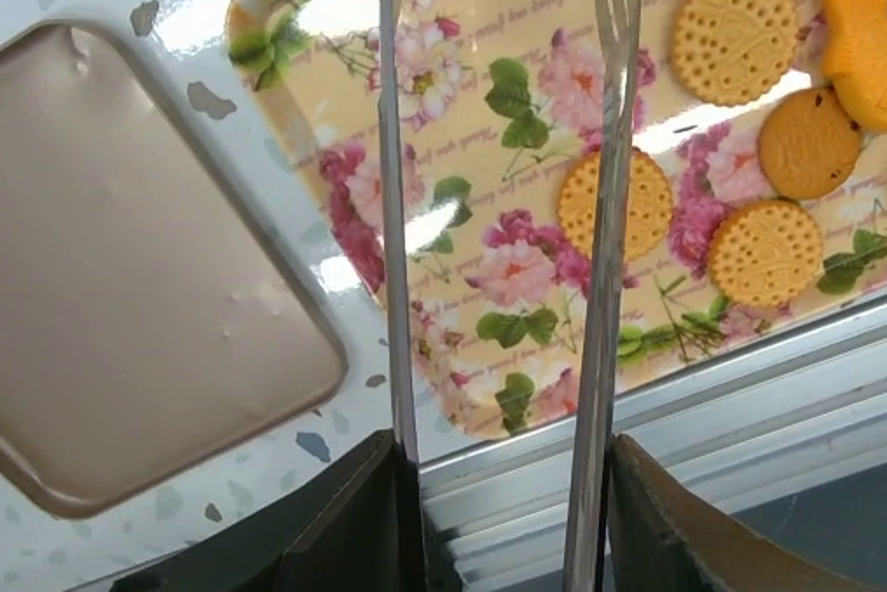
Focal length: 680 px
> To drag the orange fish-shaped cookie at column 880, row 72 toward the middle of the image, which side of it do you hold, left or right?
A. right B. left
B. left
> To grab the orange fish-shaped cookie, should the gripper move toward the left or right side of the image?
A. left B. right
B. right
